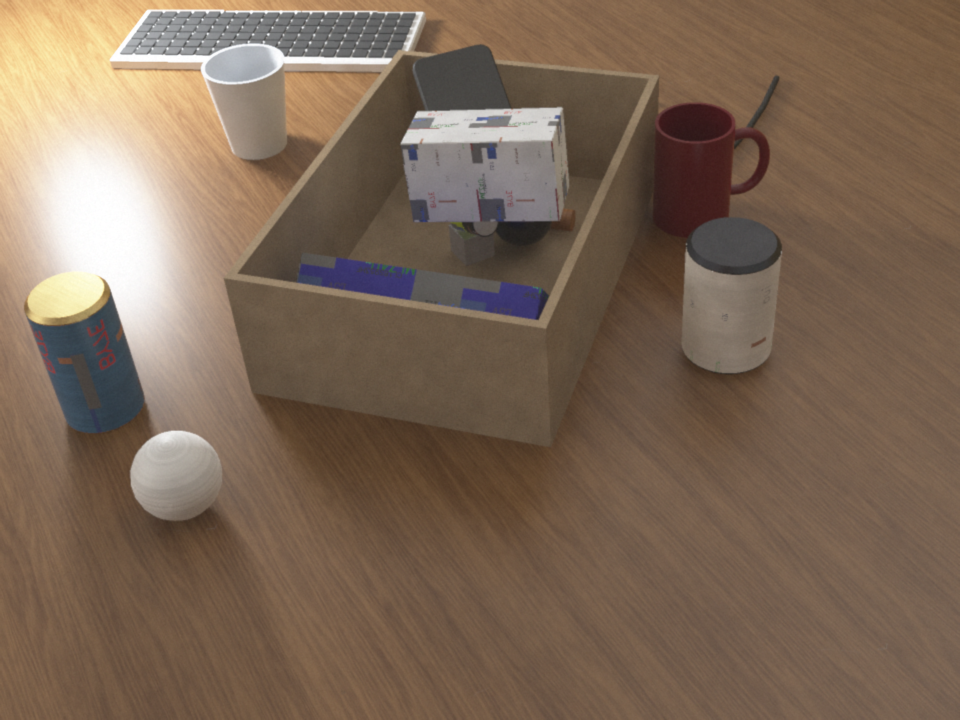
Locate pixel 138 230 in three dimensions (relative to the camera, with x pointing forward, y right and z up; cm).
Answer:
(127.2, -33.7, 12.8)

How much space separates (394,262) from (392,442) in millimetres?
237

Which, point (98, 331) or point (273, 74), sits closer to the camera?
point (98, 331)

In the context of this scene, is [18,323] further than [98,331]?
Yes

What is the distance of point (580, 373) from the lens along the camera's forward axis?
1068 millimetres

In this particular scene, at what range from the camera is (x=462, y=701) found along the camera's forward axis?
2.736ft

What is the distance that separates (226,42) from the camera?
1532 mm

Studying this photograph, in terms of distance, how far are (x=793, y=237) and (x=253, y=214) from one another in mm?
524

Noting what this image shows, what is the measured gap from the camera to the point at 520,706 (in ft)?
2.717

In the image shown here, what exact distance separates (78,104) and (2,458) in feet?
1.905

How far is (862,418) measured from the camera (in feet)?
3.301

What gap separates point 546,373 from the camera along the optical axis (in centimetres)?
95.5

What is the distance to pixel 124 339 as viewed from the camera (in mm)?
1026

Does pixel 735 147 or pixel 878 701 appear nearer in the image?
pixel 878 701

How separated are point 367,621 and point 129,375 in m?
0.304

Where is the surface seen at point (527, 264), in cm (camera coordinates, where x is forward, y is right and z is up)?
(118.2, 4.4, 8.8)

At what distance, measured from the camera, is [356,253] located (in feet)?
3.980
